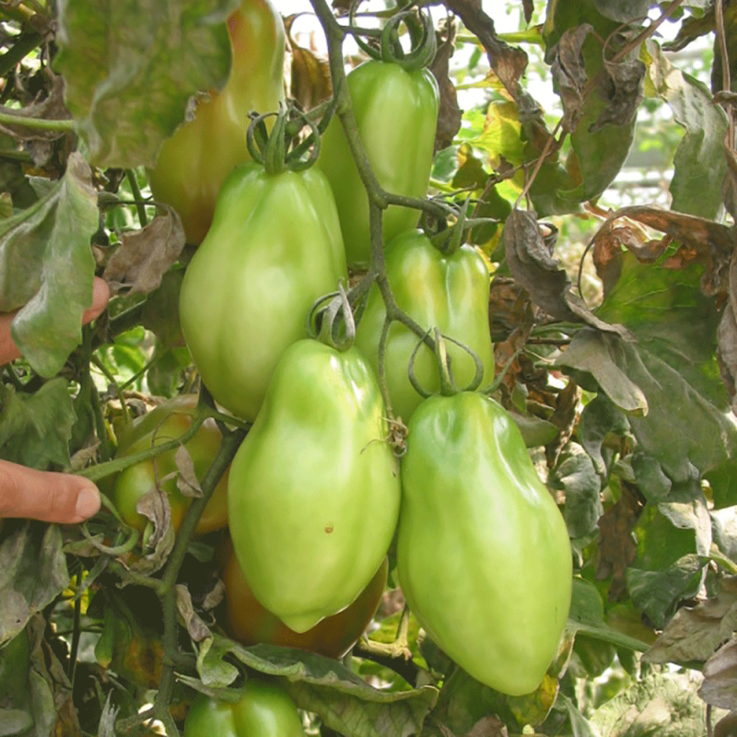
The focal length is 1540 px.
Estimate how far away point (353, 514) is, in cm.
46.0
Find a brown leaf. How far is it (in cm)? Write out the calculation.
Location: (446, 92)
Endpoints: (446, 24), (446, 146)
Span in the image = 146 − 24 = 122 px
Actual span ≈ 4.7 cm
Depth = focal length × actual span / span in the image = 1540 × 4.7 / 122 = 59.3 cm
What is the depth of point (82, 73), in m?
0.41
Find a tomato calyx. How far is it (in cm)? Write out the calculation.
Location: (283, 141)
Endpoints: (246, 134), (319, 149)
Span in the image = √((319 − 246)² + (149 − 134)²) = 75 px
Actual span ≈ 2.4 cm
Depth = focal length × actual span / span in the image = 1540 × 2.4 / 75 = 49.3 cm
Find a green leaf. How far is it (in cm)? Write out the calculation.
Location: (696, 138)
Endpoints: (655, 42), (712, 217)
Span in the image = √((712 − 655)² + (217 − 42)²) = 184 px
Actual span ≈ 6.5 cm
Depth = focal length × actual span / span in the image = 1540 × 6.5 / 184 = 54.4 cm
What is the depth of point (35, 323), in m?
0.44
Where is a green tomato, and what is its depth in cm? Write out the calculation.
Location: (483, 543)
Endpoints: (447, 397), (516, 693)
Span in the image = √((516 − 447)² + (693 − 397)²) = 304 px
Actual span ≈ 9.3 cm
Depth = focal length × actual span / span in the image = 1540 × 9.3 / 304 = 47.1 cm
